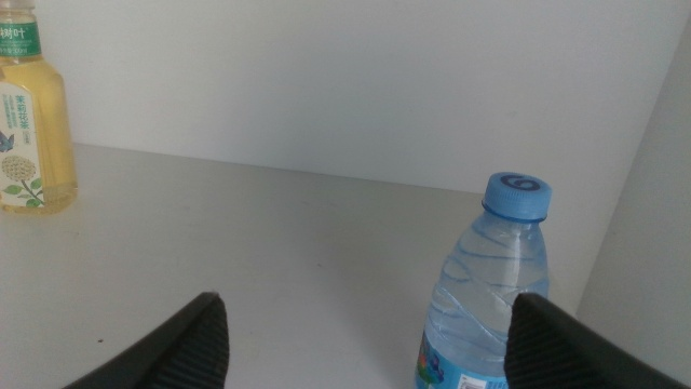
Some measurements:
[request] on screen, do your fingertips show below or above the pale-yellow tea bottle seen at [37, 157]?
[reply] below
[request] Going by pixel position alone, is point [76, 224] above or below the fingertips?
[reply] above
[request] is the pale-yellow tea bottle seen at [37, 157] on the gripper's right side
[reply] no
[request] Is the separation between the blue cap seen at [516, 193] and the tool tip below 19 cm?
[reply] yes
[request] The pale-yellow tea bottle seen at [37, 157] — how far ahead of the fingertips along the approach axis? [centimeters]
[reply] 33.7 cm
